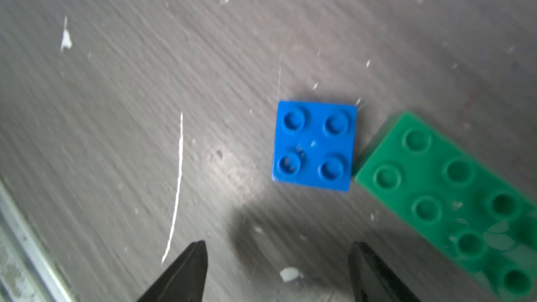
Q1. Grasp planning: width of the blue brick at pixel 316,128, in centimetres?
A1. approximately 3.0 cm

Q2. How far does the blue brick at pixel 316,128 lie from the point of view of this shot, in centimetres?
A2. approximately 8.4 cm

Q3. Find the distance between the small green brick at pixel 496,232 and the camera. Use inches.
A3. approximately 2.8 in

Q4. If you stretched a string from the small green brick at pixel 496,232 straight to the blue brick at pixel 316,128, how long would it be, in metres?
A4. approximately 0.066 m

